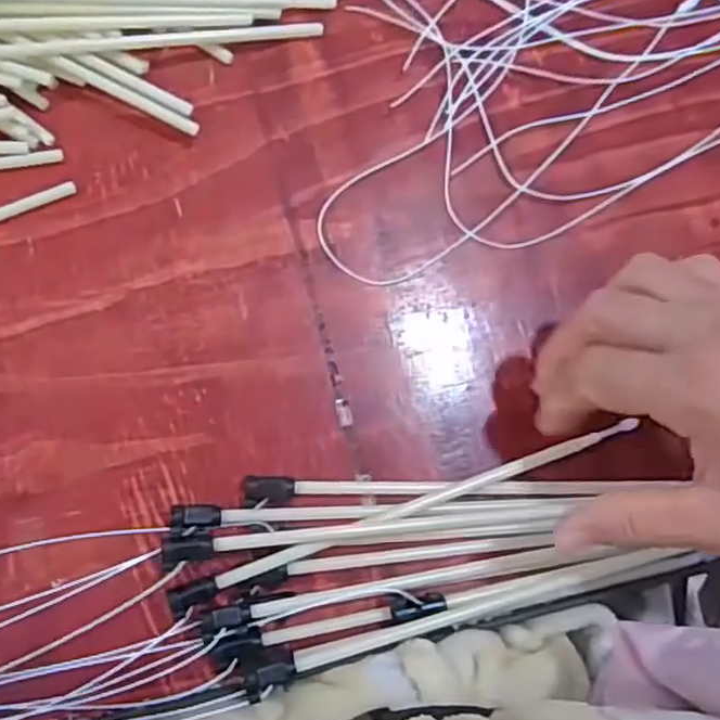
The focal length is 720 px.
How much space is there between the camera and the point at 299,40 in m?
0.384

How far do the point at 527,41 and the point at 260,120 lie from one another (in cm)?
14.2

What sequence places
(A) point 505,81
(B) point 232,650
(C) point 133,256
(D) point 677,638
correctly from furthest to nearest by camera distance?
(A) point 505,81
(C) point 133,256
(B) point 232,650
(D) point 677,638

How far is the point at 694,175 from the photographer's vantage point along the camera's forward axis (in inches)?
15.77

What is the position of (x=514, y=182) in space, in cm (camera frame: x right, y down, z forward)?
(7.1, -8.6, 38.2)

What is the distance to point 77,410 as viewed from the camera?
33.1cm

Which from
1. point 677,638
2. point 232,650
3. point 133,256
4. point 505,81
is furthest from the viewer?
point 505,81

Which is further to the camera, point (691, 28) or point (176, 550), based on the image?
point (691, 28)

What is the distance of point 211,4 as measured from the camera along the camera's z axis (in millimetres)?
377

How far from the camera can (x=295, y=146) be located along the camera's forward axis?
1.225ft

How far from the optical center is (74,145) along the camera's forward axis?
1.167 feet

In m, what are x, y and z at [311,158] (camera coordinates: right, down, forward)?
(-0.028, -0.100, 0.373)

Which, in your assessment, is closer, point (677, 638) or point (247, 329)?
point (677, 638)

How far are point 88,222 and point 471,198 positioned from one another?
190 mm

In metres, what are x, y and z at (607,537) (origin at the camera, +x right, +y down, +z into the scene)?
(0.089, 0.068, 0.289)

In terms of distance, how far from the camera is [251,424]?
34.1cm

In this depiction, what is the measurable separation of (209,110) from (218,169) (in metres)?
0.033

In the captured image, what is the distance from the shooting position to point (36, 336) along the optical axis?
13.15 inches

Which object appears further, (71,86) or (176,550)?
(71,86)

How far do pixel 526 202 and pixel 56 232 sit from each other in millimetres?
233

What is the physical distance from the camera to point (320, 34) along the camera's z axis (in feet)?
1.265

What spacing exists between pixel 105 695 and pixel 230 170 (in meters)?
0.259

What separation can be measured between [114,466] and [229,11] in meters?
0.240
